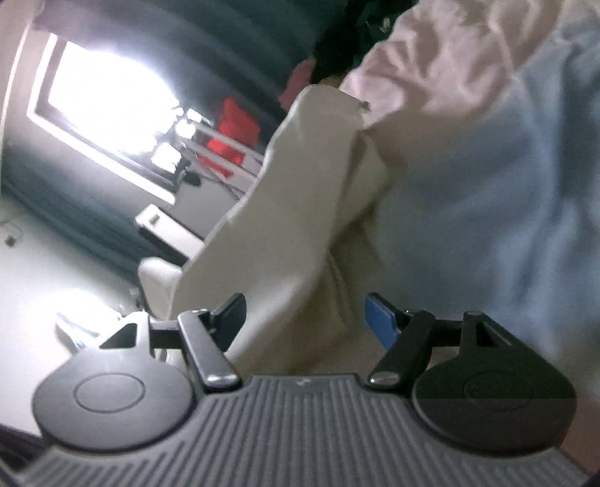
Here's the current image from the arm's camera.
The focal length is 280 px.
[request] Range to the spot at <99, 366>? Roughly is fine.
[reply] about 5 cm
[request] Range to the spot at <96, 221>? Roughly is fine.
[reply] about 173 cm
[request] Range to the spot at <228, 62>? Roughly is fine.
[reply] about 123 cm
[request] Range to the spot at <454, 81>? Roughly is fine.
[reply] about 20 cm
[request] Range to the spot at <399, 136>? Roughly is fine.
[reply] about 23 cm
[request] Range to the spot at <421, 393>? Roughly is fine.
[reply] about 5 cm
